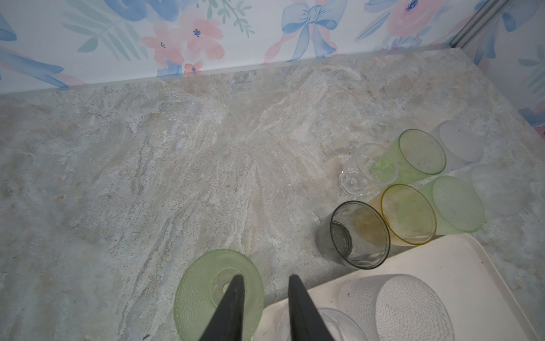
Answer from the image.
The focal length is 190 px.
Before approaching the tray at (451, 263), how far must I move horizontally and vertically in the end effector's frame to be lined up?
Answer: right by 11.5 in, down by 6.5 in
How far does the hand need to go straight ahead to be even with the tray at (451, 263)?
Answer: 5.8 in
